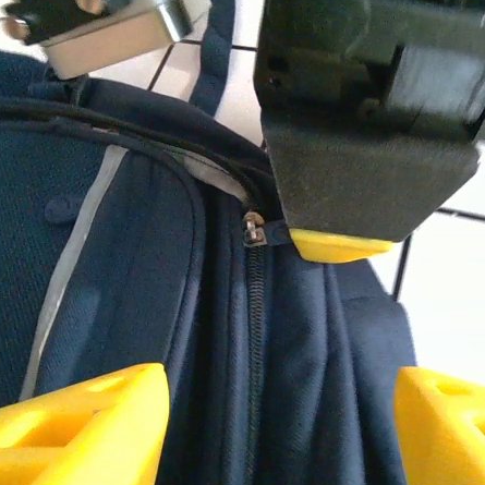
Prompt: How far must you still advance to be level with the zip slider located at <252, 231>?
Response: around 7.8 cm

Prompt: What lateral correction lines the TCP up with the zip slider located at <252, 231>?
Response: 1.0 cm to the left

